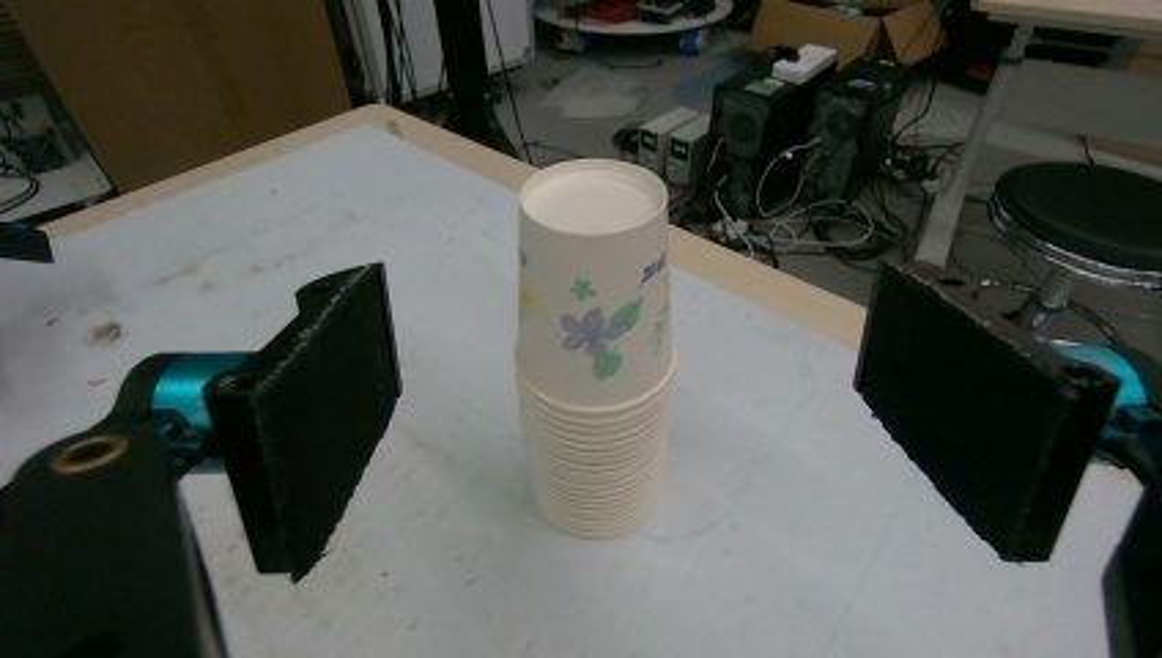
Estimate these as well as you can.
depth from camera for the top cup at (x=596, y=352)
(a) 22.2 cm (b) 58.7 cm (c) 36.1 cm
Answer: a
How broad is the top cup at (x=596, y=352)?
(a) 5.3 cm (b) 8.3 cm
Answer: a
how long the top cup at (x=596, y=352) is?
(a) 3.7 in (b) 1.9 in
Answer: a
